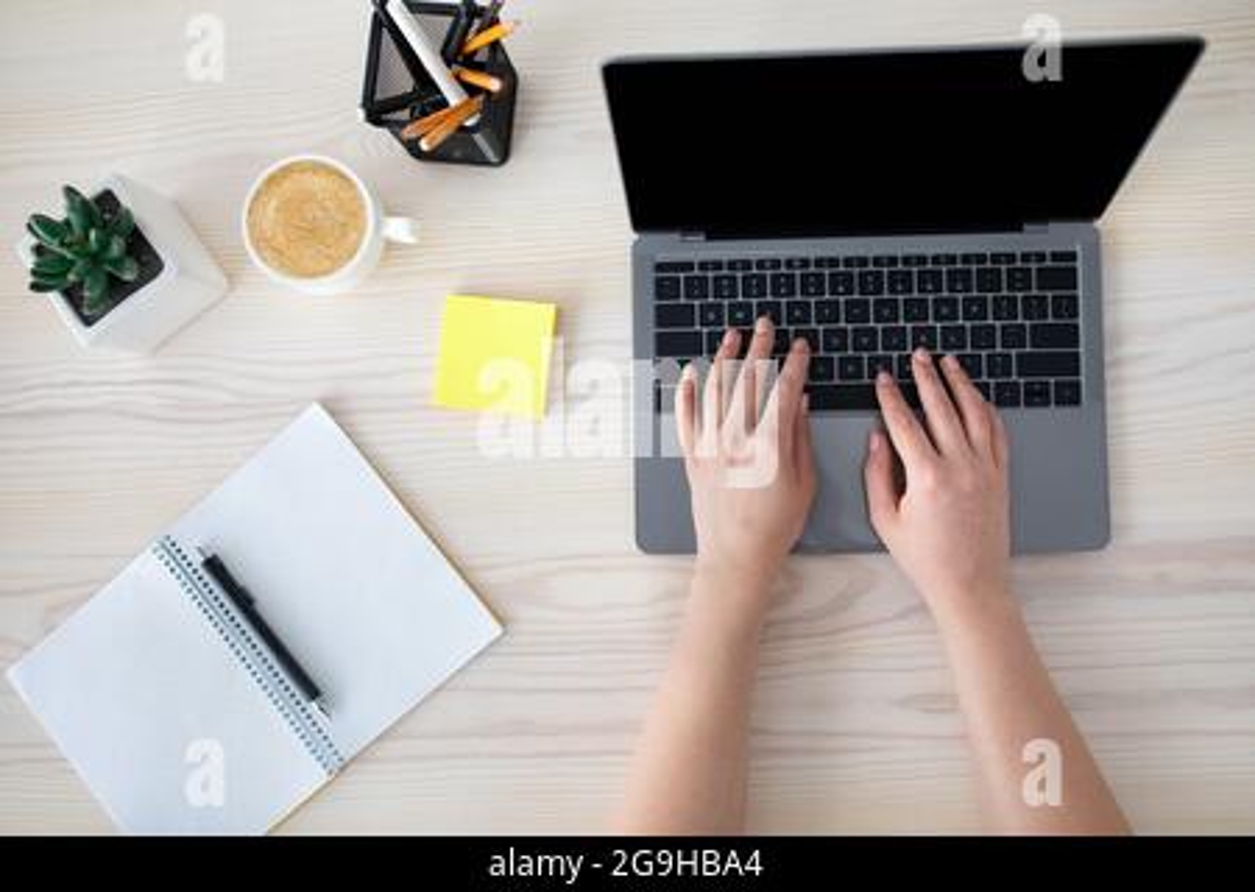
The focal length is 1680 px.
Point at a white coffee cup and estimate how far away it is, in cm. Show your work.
Position in the image: (363, 252)
Edge pixels: (241, 221), (414, 243)
Apparent size = sqrt((414 - 241)**2 + (243 - 221)**2) = 174 px
True size ~ 11.3 cm
Distance from the camera = focal length * true size / apparent size = 1680 * 11.3 / 174 = 109.1 cm
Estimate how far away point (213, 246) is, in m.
1.132
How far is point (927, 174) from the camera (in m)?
1.016
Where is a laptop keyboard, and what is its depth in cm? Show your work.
Position in the image: (888, 319)
Edge pixels: (653, 296), (1077, 330)
Apparent size = sqrt((1077 - 653)**2 + (330 - 296)**2) = 425 px
True size ~ 27.4 cm
Distance from the camera = focal length * true size / apparent size = 1680 * 27.4 / 425 = 108.3 cm
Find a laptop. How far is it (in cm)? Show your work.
Position in the image: (888, 249)
Edge pixels: (637, 255), (1094, 243)
Apparent size = sqrt((1094 - 637)**2 + (255 - 243)**2) = 457 px
True size ~ 29.2 cm
Distance from the camera = focal length * true size / apparent size = 1680 * 29.2 / 457 = 107.3 cm
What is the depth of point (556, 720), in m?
1.086
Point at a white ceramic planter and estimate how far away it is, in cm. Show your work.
Position in the image: (160, 294)
Edge pixels: (118, 349), (177, 207)
Apparent size = sqrt((177 - 118)**2 + (349 - 207)**2) = 154 px
True size ~ 10.0 cm
Distance from the camera = focal length * true size / apparent size = 1680 * 10.0 / 154 = 109.1 cm
